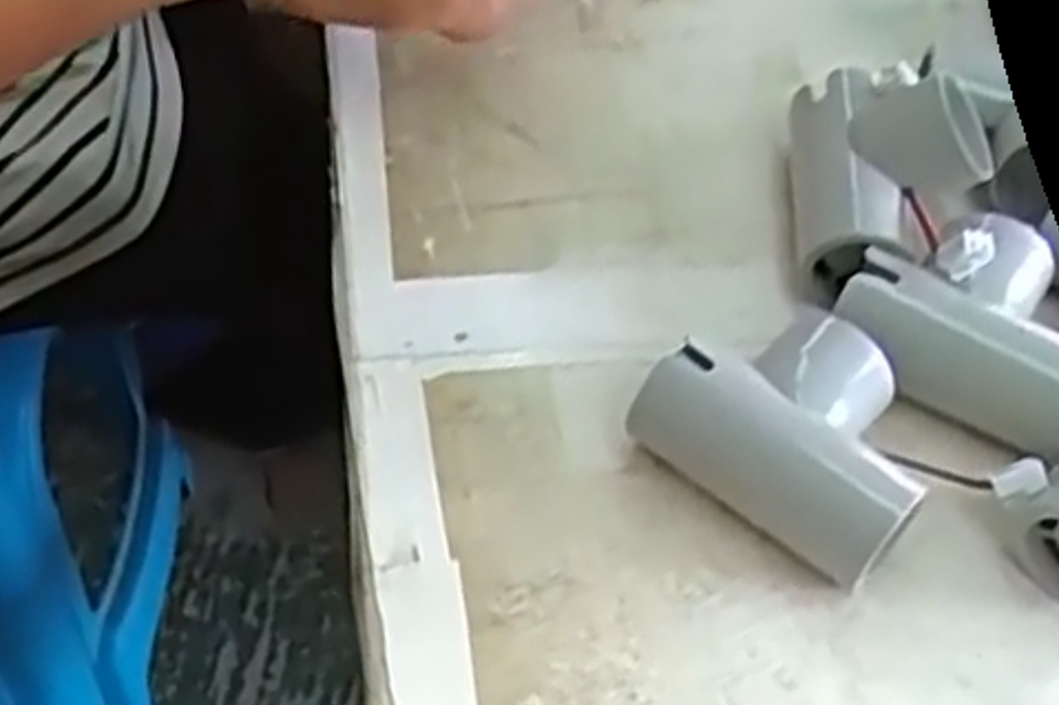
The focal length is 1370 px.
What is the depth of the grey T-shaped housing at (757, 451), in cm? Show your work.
Edge pixels: (662, 357), (902, 529)
Physical span ≈ 8.0 cm
Span in pixels = √((902 − 662)² + (529 − 357)²) = 295 px
Depth = focal length × physical span ÷ span in pixels = 1370 × 8.0 ÷ 295 = 37.2 cm
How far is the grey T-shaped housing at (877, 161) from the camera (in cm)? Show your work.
Edge pixels: (845, 68), (844, 279)
Physical span ≈ 6.5 cm
Span in pixels = √((845 − 844)² + (279 − 68)²) = 211 px
Depth = focal length × physical span ÷ span in pixels = 1370 × 6.5 ÷ 211 = 42.2 cm
